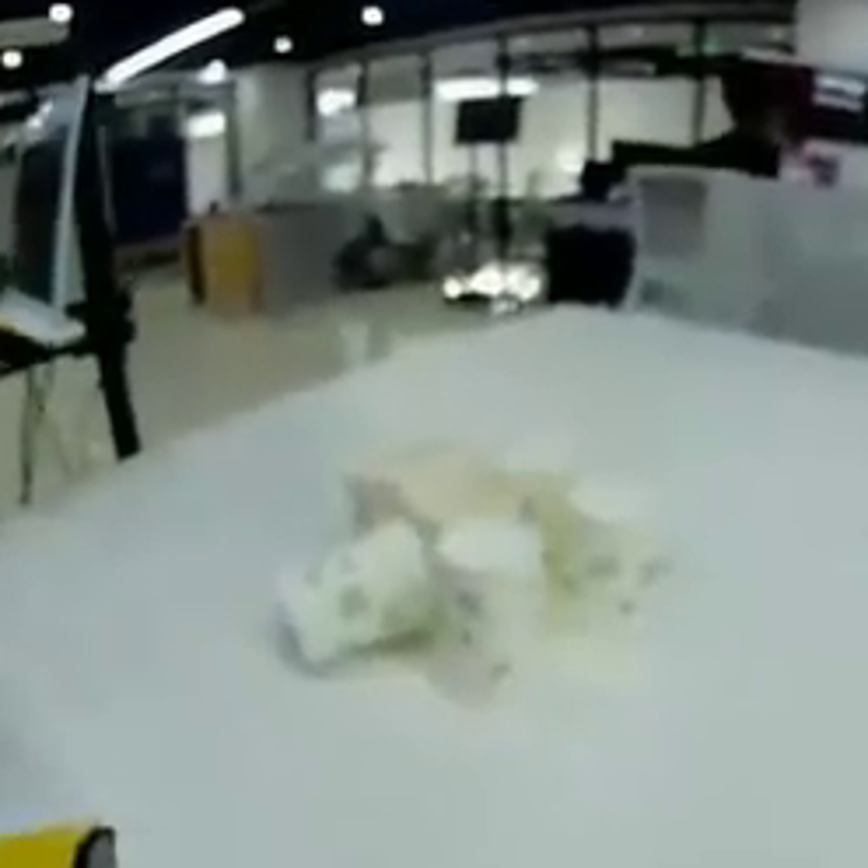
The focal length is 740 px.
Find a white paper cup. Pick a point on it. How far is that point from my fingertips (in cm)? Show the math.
Where the fingertips would meet: at (593, 815), depth ≈ 12.8 cm
White paper cup: at (369, 600), depth ≈ 39.5 cm
Ahead = object depth - fingertip depth = 39.5 - 12.8 = 26.7 cm
Right of the fingertips ≈ -10.0 cm
Down from the fingertips ≈ -0.8 cm
Total distance = √(ahead² + right² + down²) = √(26.7² + (-10.0)² + (-0.8)²) = 28.5 cm
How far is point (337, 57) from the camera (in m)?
5.330
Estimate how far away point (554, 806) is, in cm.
31.3
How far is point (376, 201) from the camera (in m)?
5.304
